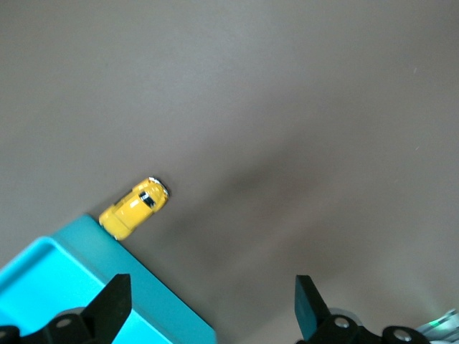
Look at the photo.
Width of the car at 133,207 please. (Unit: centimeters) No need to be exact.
Maybe 4 centimeters.
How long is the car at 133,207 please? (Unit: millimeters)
It's 108 millimeters long.
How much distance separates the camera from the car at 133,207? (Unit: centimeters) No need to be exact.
38 centimeters from the camera.
